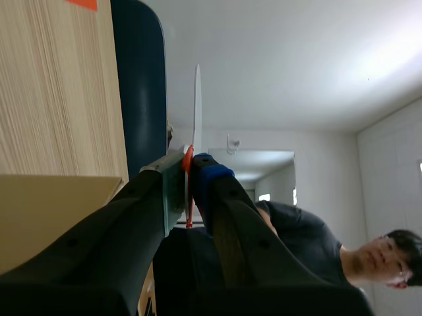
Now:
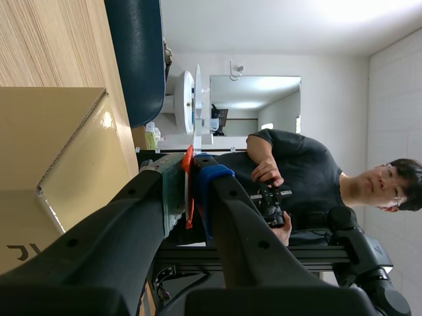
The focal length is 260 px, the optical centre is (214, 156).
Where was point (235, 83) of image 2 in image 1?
[231, 156]
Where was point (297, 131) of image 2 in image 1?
[294, 202]
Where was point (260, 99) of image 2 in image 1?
[257, 171]
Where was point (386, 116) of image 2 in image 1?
[380, 189]
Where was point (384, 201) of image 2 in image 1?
[390, 277]
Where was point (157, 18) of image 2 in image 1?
[163, 105]
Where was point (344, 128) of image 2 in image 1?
[340, 200]
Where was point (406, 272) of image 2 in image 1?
out of view
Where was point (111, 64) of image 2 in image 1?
[120, 145]
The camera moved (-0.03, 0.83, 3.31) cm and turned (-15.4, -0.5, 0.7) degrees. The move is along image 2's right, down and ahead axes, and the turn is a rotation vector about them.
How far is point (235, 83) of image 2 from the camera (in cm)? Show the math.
Match in image 1: (231, 156)
Lens distortion: small
Corrected for the turn = (231, 156) rotated by (15.4, 0.5, -0.7) degrees = (234, 84)
Disparity in x = 234 - 235 = -1 px, too small to triangulate
Estimated depth ≈ 269.2 cm
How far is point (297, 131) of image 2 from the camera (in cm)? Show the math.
Match in image 1: (294, 202)
Lens distortion: small
Corrected for the turn = (294, 202) rotated by (15.4, 0.5, -0.7) degrees = (296, 131)
Disparity in x = 296 - 297 = -1 px, too small to triangulate
Estimated depth ≈ 256.6 cm
